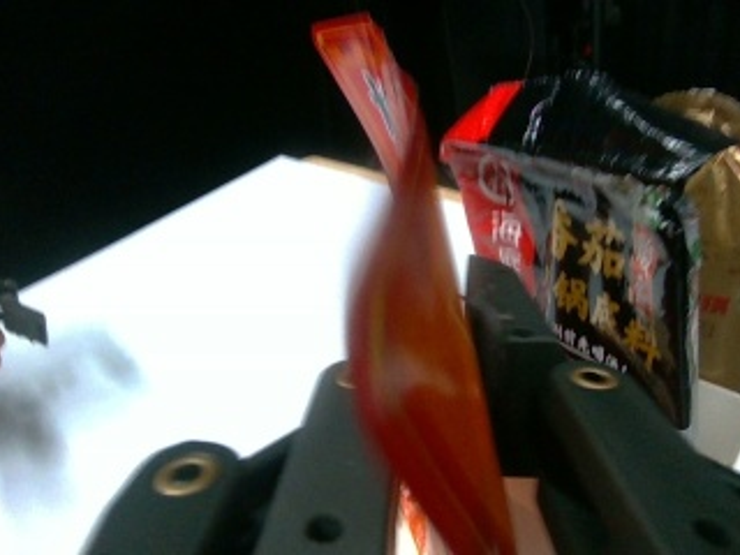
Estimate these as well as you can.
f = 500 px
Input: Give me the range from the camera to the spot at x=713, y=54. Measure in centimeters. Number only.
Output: 175.5
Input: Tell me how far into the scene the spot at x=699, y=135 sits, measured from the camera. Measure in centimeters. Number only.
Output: 13.5
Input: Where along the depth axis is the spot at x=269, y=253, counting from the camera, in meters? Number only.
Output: 0.579
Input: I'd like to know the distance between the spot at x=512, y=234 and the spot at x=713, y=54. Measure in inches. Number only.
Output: 82.2
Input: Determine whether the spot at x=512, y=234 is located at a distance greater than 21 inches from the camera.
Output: No.
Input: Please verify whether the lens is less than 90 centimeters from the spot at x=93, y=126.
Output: No.
